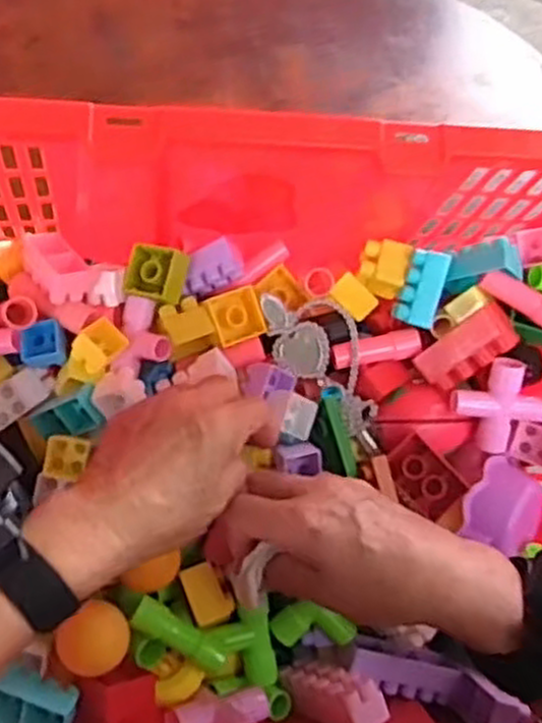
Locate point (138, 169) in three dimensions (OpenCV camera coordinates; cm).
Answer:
(-7.0, -10.2, 42.0)

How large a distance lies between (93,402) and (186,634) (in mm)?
141

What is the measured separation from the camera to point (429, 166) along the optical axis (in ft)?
1.449

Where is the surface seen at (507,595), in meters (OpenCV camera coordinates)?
(0.107, 0.106, 0.382)

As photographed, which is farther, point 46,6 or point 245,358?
point 46,6

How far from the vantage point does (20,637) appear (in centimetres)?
34.3

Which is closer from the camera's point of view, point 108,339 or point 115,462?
point 115,462

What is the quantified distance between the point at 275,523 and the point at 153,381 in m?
0.137

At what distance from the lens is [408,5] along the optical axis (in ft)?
2.949

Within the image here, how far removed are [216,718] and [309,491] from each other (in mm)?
135

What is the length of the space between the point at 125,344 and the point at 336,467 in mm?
146

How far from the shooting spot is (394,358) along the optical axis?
514 mm

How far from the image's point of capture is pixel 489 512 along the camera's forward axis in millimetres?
493

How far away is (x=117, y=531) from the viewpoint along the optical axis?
37.4cm

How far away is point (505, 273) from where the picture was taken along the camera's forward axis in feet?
1.627

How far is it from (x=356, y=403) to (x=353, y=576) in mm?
135

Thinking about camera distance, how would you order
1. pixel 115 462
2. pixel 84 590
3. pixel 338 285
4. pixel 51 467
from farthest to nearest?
1. pixel 338 285
2. pixel 51 467
3. pixel 115 462
4. pixel 84 590

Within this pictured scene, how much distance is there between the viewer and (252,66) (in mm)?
834

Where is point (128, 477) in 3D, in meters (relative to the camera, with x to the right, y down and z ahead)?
(-0.069, 0.055, 0.390)

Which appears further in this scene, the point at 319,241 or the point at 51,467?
the point at 319,241

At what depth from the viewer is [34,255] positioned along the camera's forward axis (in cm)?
47.4

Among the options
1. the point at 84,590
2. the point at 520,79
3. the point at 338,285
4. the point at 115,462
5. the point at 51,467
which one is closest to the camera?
the point at 84,590

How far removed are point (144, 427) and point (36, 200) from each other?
16.0cm
